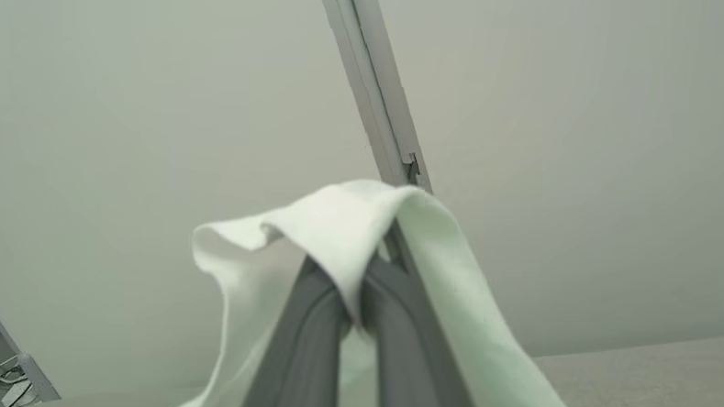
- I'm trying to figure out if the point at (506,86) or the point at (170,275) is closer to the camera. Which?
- The point at (506,86), I think.
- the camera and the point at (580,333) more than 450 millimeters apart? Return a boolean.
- true
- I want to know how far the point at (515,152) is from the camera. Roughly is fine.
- Maybe 598 millimeters.
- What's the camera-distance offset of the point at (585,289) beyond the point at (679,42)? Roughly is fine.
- Close to 160 millimeters.
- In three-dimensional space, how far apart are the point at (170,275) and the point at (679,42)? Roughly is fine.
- It comes to 857 millimeters.
